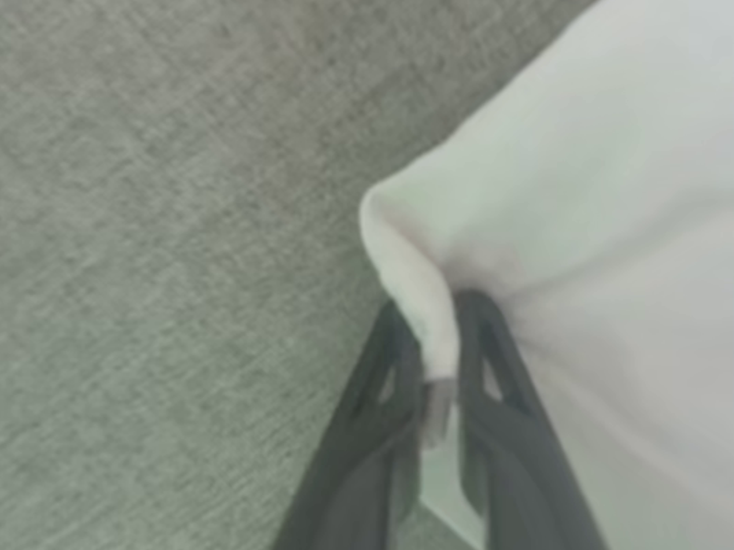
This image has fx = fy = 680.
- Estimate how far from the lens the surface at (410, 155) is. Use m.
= 0.082
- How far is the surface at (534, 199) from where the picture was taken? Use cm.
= 8.8
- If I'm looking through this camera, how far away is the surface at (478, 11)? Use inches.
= 3.0
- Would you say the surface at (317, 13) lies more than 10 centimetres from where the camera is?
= nope
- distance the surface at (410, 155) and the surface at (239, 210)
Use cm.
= 2.2
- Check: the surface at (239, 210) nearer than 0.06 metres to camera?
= nope
